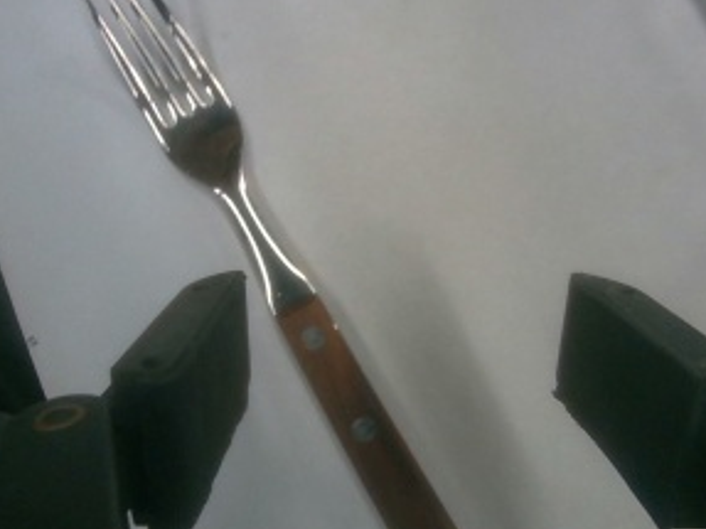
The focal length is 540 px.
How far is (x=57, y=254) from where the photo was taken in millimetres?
156

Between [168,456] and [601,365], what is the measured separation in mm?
67

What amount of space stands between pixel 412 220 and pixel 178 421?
0.099m

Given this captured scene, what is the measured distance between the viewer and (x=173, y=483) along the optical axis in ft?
0.232

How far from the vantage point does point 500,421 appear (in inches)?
5.69

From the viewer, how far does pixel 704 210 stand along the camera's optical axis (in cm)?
15.1

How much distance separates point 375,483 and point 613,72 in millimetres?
135

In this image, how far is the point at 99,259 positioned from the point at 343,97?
86 millimetres

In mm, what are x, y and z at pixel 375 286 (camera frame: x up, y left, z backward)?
(-6, -6, -151)

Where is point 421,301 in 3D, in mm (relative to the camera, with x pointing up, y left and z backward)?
(-10, -19, -150)

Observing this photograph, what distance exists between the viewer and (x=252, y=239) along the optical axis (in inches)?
6.06

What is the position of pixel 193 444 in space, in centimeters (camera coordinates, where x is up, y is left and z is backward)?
(-2.4, 2.2, -7.3)

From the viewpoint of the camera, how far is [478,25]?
0.529 feet

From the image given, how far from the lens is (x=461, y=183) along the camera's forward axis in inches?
6.08

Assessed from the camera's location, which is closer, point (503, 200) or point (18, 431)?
point (18, 431)

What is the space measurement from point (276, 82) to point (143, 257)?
0.065 metres

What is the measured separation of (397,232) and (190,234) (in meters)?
0.060

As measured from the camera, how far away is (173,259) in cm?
15.4

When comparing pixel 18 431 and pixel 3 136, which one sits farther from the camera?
pixel 3 136

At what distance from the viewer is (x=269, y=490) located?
144 millimetres
